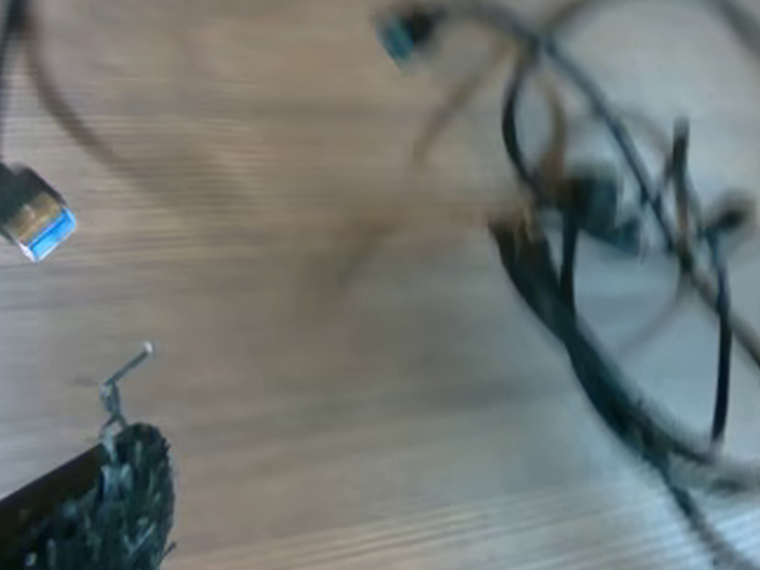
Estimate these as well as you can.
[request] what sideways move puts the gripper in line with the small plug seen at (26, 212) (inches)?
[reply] Left 6.1 inches
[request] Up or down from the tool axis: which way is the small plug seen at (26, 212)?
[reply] Down
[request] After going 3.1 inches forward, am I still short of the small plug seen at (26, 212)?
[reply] Yes
